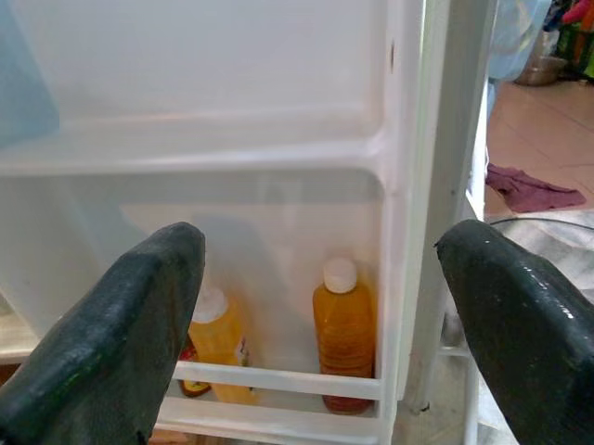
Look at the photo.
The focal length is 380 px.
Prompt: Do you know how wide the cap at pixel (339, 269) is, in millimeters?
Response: 28

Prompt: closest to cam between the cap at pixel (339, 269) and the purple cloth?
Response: cap

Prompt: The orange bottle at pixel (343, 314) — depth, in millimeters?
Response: 346

